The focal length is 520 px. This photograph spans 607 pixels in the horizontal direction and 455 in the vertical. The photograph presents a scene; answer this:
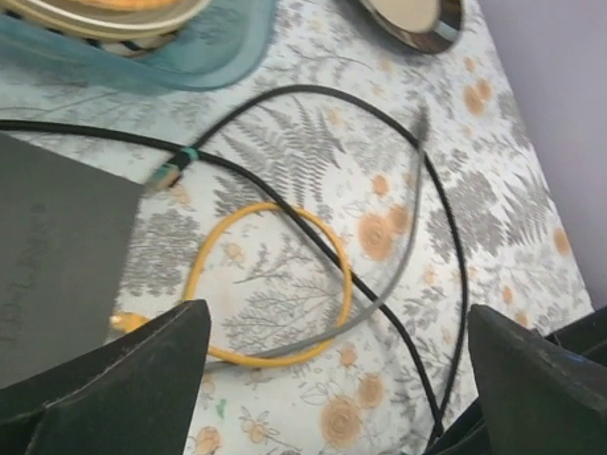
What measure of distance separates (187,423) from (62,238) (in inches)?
8.25

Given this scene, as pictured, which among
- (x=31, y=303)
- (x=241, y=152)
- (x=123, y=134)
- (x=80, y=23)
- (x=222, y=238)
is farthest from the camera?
(x=241, y=152)

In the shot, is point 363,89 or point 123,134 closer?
point 123,134

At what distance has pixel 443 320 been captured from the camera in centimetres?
51.8

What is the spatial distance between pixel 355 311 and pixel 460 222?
19.9 centimetres

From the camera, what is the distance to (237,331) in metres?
0.38

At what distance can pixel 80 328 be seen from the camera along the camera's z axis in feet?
0.98

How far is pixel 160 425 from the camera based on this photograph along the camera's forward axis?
0.11 meters

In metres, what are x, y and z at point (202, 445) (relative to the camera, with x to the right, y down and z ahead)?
(-0.067, 0.145, 0.344)

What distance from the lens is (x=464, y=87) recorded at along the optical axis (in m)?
0.65

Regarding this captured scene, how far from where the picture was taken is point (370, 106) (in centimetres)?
53.2

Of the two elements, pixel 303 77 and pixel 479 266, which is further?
pixel 479 266

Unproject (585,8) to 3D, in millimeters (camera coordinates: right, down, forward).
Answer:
(373, -290, 669)

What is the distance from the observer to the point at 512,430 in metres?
0.10

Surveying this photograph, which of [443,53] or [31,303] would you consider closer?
[31,303]

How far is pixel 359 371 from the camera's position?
0.44m

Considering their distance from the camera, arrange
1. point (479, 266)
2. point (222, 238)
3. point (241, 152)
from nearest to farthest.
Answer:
point (222, 238) → point (241, 152) → point (479, 266)

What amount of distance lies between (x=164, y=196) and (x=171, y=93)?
82 mm

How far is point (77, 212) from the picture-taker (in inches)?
12.39

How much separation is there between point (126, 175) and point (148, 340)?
275 millimetres

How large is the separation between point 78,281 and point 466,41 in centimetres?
58.1

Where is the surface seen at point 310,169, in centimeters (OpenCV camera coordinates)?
(0.7, -5.1, 46.4)
